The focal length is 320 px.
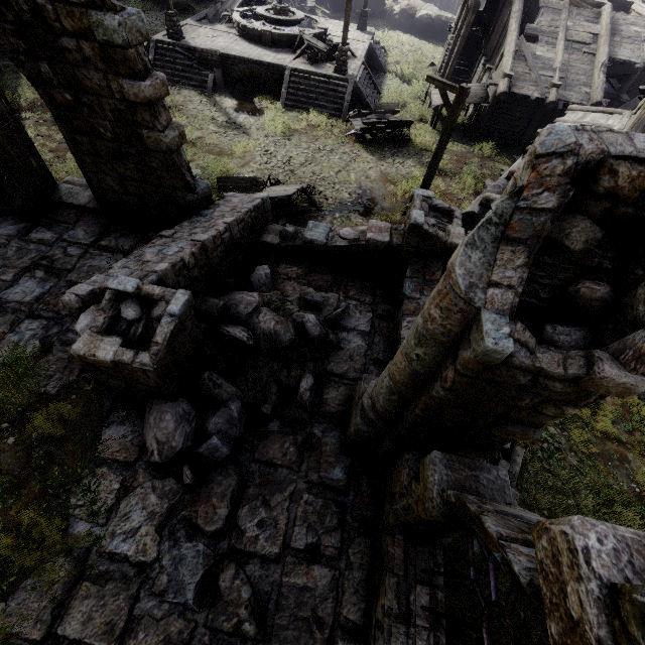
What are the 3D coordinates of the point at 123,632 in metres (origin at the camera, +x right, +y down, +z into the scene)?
(-2.75, 4.28, 4.46)

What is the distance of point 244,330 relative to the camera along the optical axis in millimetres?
6703

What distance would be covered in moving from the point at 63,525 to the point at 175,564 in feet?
6.09

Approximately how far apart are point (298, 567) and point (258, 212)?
26.3 feet

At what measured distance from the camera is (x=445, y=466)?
3604mm

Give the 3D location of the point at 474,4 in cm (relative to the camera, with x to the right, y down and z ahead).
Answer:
(872, -1829, 1855)

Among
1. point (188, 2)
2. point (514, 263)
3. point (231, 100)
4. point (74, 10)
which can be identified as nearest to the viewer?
point (514, 263)

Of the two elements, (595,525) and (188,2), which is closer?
(595,525)

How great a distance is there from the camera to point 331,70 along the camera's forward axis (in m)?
19.0

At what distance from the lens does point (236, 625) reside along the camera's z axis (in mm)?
4613

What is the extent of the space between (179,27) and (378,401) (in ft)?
81.2

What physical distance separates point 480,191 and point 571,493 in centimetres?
1353

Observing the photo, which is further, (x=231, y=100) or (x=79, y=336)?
(x=231, y=100)

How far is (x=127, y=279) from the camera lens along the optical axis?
532 cm

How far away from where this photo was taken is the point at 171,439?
5.64 meters

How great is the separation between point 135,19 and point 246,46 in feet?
58.7

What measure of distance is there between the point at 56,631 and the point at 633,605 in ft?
21.4

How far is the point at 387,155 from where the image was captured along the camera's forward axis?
16844 mm

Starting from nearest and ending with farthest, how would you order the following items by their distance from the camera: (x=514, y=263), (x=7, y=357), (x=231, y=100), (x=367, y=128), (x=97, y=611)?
(x=514, y=263) < (x=97, y=611) < (x=7, y=357) < (x=367, y=128) < (x=231, y=100)

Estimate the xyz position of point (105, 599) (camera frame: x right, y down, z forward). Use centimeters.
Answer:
(-312, 397, 463)

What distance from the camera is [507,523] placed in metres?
2.51

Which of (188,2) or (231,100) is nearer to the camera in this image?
(231,100)

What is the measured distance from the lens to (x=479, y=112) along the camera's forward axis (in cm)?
1823
